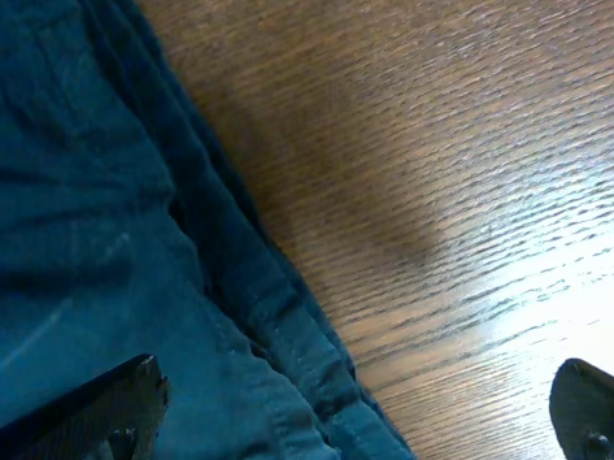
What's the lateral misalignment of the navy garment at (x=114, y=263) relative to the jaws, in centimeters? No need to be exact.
left: 7 centimeters
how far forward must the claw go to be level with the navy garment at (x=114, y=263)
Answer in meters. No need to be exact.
around 0.03 meters
